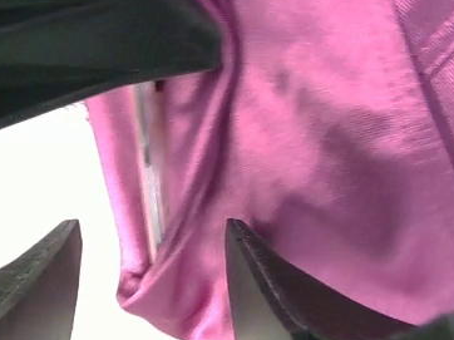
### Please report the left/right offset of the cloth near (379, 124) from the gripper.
58 millimeters to the right.

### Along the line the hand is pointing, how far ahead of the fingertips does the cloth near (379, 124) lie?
About 5 millimeters.

